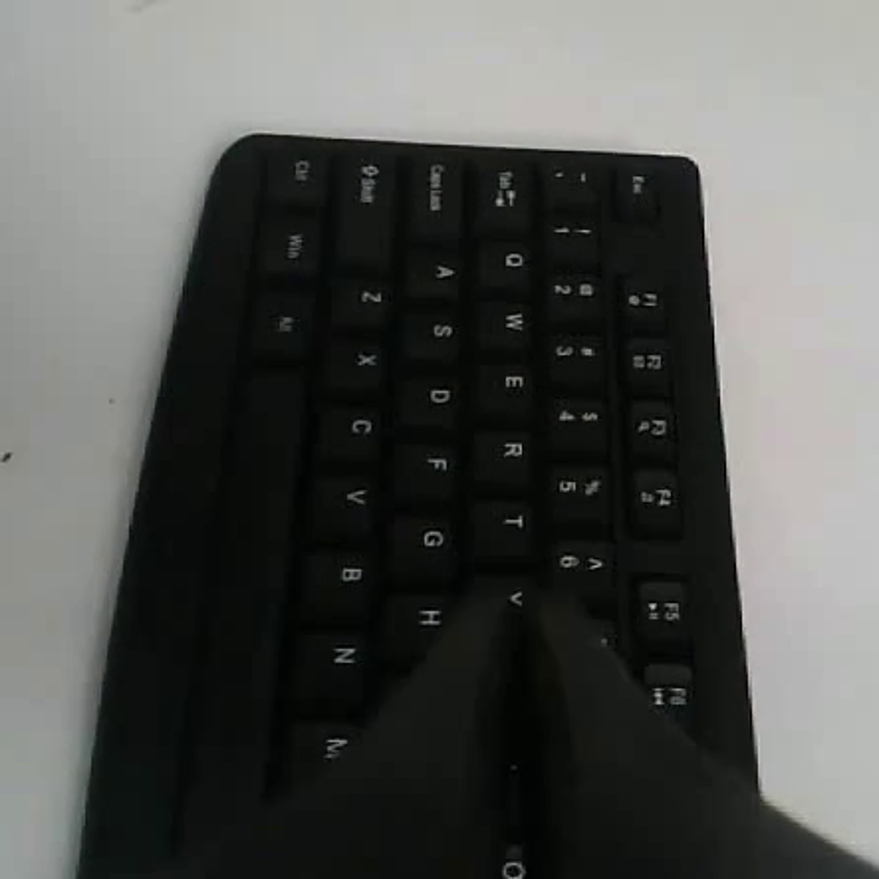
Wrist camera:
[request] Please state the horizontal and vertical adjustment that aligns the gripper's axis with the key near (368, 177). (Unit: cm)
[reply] left 3.7 cm / up 4.6 cm
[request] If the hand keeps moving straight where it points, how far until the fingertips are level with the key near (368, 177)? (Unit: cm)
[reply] 17.8 cm
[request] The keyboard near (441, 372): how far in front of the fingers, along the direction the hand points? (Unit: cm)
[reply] 14.0 cm
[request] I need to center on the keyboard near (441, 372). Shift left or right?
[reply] left
